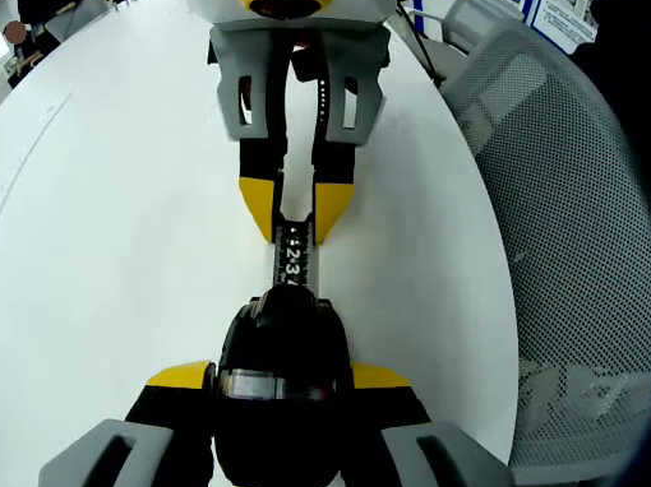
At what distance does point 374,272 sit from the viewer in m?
0.180

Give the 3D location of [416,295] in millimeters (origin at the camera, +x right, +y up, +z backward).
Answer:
(63, -35, -176)

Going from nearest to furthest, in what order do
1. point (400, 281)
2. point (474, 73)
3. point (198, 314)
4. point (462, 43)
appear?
point (198, 314) < point (400, 281) < point (474, 73) < point (462, 43)

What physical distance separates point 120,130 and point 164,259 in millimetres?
185

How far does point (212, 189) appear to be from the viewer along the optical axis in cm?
19.3

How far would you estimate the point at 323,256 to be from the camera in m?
0.180

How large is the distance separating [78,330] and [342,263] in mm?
205

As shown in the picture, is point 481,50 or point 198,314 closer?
point 198,314

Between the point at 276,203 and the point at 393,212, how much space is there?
0.091 metres

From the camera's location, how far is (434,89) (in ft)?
0.936

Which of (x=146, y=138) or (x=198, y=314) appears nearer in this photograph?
(x=198, y=314)

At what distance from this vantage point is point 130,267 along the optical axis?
158mm

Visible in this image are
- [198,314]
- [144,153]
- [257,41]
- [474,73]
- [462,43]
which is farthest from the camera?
[462,43]

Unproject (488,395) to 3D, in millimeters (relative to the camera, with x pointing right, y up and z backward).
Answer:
(127, -113, -153)

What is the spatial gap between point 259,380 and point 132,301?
141 mm

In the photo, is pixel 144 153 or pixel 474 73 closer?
pixel 144 153

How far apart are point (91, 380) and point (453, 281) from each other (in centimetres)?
27.2

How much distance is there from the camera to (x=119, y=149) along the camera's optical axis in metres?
0.204

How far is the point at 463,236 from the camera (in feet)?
0.650

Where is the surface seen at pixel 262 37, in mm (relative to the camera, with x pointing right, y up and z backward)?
(-26, 100, -100)

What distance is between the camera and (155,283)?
0.512 feet

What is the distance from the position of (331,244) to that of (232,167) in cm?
10.1

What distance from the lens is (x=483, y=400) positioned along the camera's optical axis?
5.94 inches
